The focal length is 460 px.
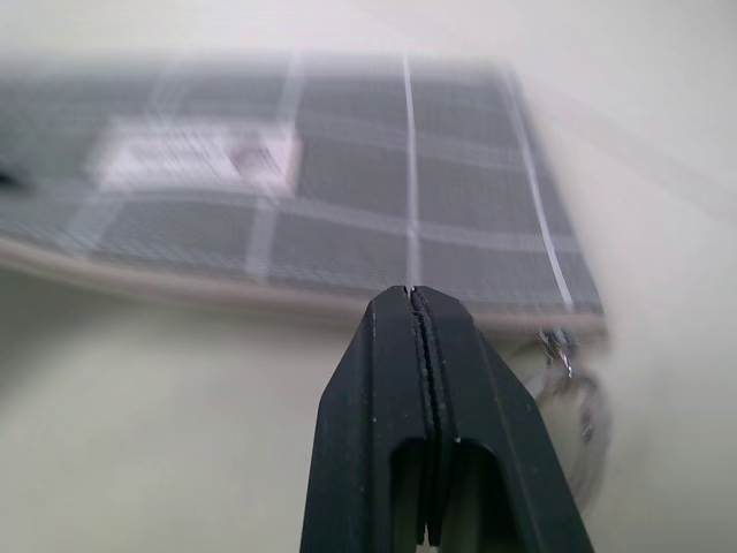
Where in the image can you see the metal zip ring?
[571, 392]

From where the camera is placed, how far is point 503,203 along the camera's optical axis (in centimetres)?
13.8

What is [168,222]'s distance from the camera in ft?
0.38

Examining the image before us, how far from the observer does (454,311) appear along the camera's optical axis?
0.08 meters

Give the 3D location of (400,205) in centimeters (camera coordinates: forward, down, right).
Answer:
(13.1, -2.0, 1.0)

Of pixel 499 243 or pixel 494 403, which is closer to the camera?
pixel 494 403

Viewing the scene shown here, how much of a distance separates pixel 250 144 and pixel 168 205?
35 millimetres

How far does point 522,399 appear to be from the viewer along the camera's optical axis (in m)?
0.06

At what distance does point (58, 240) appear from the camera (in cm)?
11.3

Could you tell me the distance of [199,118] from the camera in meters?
0.15

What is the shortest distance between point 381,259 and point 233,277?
36 millimetres

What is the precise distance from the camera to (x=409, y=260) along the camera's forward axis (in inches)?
4.56

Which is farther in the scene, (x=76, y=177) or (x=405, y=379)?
(x=76, y=177)

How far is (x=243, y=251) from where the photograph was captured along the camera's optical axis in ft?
0.36

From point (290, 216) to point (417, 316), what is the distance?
55mm

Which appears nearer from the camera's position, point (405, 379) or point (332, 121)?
point (405, 379)

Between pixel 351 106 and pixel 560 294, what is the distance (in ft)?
0.32

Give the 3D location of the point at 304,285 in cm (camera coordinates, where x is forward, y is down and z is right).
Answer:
(10.6, 0.2, -1.4)
